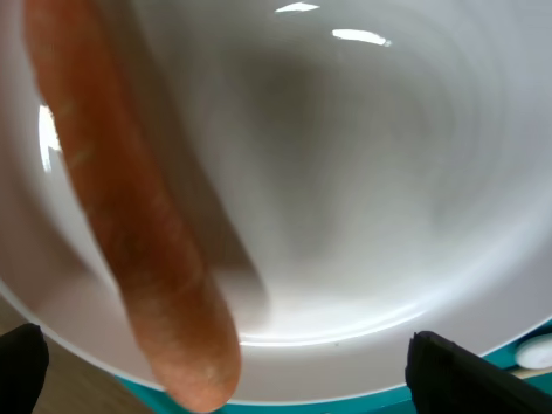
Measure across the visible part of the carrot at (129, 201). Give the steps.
Real size: about 2.0 cm
Opposite edges: (88, 219), (164, 186)
Size in pixels = sqrt((164 - 88)^2 + (219 - 186)^2) = 83 px
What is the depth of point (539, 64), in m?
0.096
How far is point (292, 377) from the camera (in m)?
0.151
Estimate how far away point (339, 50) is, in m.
0.093
